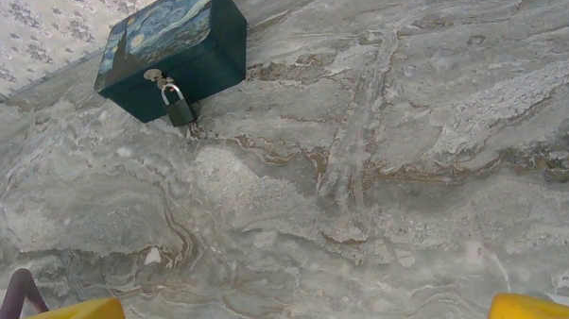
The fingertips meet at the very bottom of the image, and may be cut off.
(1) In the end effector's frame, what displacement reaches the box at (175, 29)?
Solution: Left 14.7 centimeters, up 4.4 centimeters, forward 38.5 centimeters
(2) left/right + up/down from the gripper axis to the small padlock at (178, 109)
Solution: Left 15.0 centimeters, down 4.4 centimeters
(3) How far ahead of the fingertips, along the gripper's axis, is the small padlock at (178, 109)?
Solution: 36.3 centimeters
